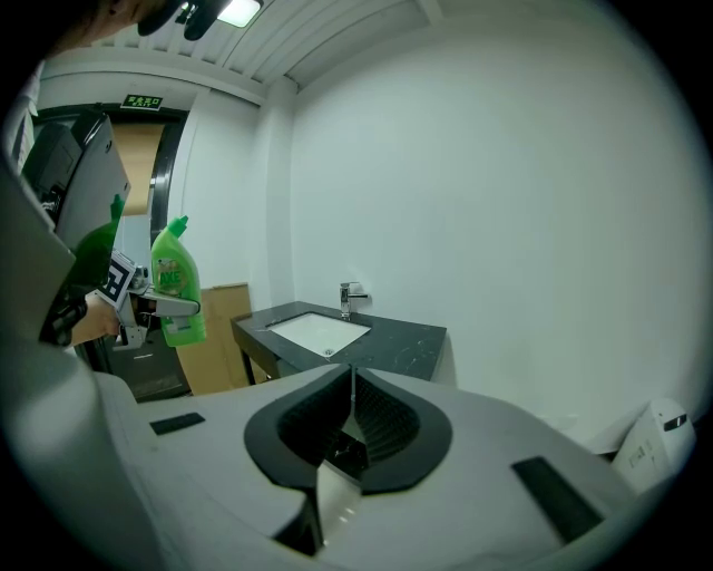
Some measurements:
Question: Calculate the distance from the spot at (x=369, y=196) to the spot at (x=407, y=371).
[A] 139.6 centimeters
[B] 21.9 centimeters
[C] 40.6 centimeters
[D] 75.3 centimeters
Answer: D

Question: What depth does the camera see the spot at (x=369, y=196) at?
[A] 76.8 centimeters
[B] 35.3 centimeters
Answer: A

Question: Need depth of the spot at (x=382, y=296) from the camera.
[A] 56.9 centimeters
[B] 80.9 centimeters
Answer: B

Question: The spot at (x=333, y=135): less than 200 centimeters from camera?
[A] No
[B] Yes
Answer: B

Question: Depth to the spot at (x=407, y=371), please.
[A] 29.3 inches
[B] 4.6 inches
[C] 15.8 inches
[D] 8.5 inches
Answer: C

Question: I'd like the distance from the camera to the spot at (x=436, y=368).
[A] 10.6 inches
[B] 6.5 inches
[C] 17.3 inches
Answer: C

